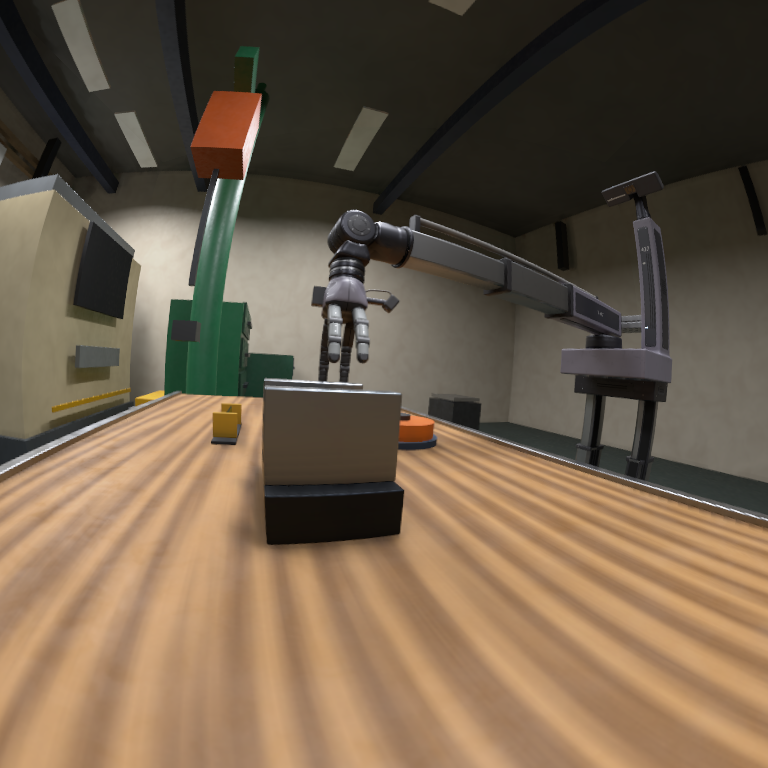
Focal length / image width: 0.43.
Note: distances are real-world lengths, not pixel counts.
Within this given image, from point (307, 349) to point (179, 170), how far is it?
4241 mm

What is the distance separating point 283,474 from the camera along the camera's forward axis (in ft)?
0.916

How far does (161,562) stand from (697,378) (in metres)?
5.500

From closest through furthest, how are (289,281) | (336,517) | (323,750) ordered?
(323,750), (336,517), (289,281)

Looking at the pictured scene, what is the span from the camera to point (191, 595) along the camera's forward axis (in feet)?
0.544

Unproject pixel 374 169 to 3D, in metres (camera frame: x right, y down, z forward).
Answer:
(-0.161, -3.644, 4.748)

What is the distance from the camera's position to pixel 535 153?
12.018 ft

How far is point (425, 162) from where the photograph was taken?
3.838 m

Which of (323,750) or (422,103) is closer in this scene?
(323,750)

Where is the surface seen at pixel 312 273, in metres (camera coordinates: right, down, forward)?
(-1.232, -1.904, 5.342)

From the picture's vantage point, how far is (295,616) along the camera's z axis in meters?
0.171

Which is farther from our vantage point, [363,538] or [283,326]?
[283,326]

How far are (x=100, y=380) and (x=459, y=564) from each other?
4.371 metres

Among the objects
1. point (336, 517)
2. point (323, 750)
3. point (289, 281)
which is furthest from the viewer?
point (289, 281)

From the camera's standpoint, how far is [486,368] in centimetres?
678.6

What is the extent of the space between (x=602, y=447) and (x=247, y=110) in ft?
9.315

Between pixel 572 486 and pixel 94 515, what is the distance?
24.95 inches

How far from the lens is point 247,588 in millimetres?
190

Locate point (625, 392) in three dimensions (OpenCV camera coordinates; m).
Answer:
(0.877, 0.031, 0.966)

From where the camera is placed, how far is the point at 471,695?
0.363ft

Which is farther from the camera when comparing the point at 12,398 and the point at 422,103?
the point at 422,103

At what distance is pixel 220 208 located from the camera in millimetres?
2186

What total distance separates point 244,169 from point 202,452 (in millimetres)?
2273
